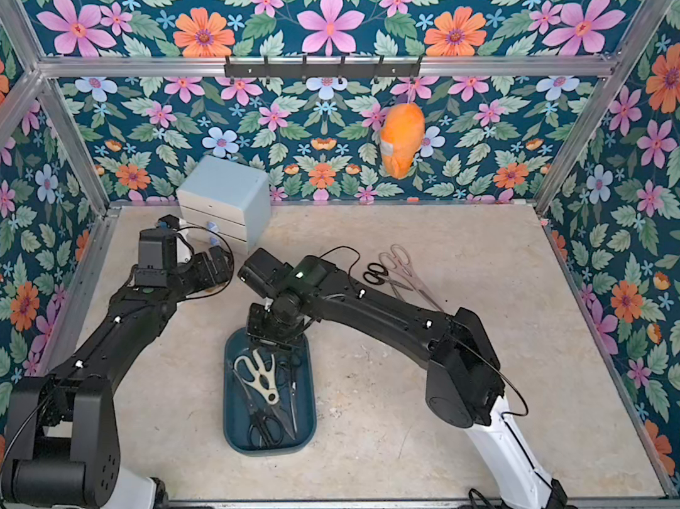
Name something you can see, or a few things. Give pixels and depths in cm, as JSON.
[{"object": "blue black handled scissors", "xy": [259, 431], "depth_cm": 84.6}, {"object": "orange hanging plush toy", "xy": [402, 140], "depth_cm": 98.8}]
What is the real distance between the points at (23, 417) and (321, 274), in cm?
39.1
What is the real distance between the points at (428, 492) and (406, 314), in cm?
41.0
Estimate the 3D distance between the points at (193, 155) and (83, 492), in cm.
84.4
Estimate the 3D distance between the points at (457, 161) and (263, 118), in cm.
50.2
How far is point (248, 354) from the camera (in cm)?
93.6
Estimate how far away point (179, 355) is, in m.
0.964
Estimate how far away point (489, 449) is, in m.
0.606
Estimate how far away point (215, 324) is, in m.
1.000
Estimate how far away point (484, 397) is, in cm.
56.6
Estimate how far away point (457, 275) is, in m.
1.091
